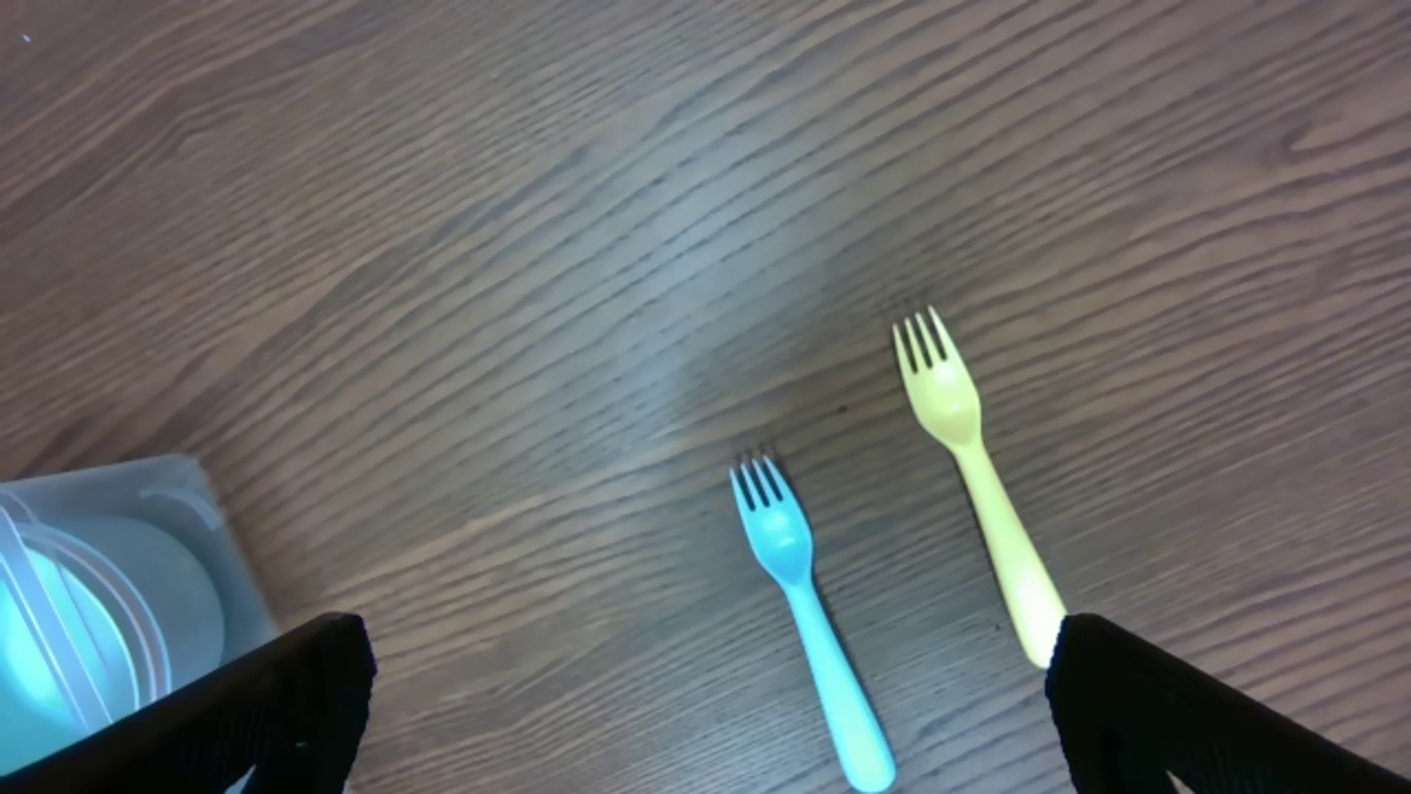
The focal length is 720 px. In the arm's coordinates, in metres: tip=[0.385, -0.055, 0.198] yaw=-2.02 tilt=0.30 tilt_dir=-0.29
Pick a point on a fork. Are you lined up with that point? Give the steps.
Fork: pixel (772, 514)
Where the gripper would land: (726, 413)
Gap right in the image ~ 0.020 m
Gap up in the image ~ -0.041 m
Image right, in the arm's axes = (cos(yaw), sin(yaw)) = (cos(-2.02), sin(-2.02)) = (-0.434, -0.901)
Image up, in the arm's axes = (-sin(yaw), cos(yaw)) = (0.901, -0.434)
Move = gap right * image right + gap up * image up = 0.020 * (-0.434, -0.901) + (-0.041) * (0.901, -0.434) = (-0.046, 0.000) m
Goal = tip + move = (0.385, -0.055) + (-0.046, 0.000) = (0.339, -0.055) m
Distance to move = sqrt((-0.046)**2 + 0.000**2) = 0.046 m
Lined up (within 0.02 m)? 0.046 >= 0.02, so no
